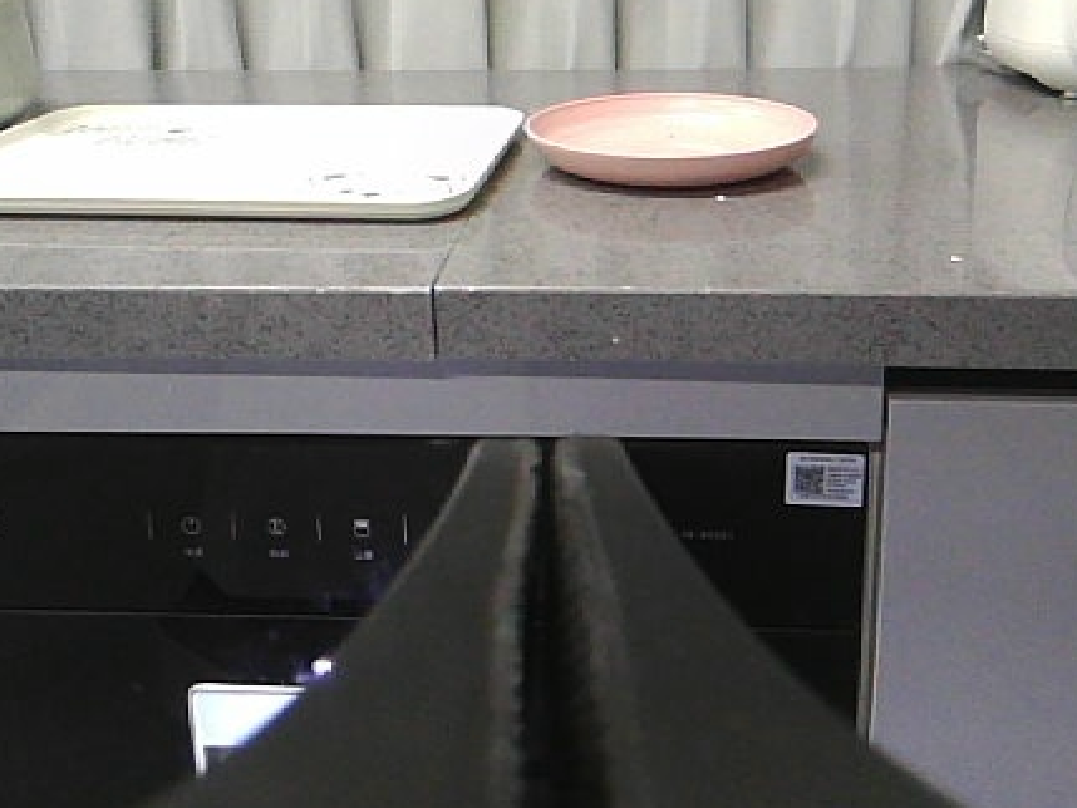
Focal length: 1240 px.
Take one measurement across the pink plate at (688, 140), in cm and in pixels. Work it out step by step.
Real size ≈ 18.1 cm
Edges: (530, 140), (812, 140)
Apparent size = 812 - 530 = 282 px
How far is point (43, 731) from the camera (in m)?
0.743
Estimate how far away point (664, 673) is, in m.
0.077
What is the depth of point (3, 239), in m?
0.721
